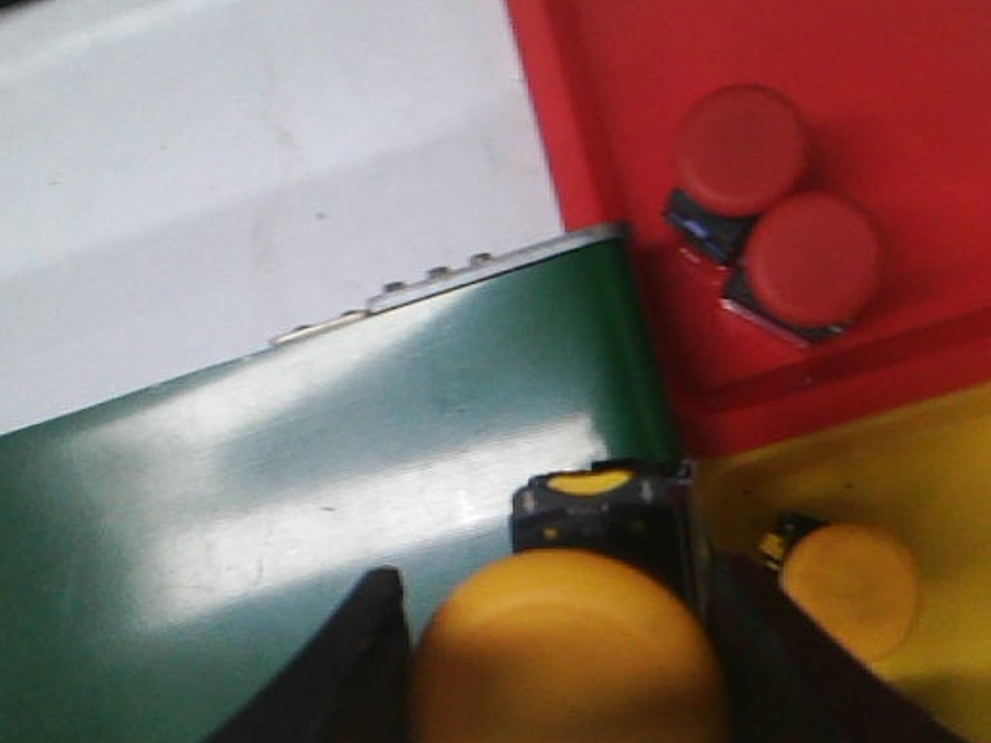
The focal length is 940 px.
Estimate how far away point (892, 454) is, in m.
0.33
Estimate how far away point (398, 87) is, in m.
0.36
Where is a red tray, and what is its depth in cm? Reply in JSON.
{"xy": [980, 83], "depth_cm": 33.4}
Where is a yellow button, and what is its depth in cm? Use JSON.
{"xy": [569, 694], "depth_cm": 9.7}
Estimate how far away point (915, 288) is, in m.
0.33
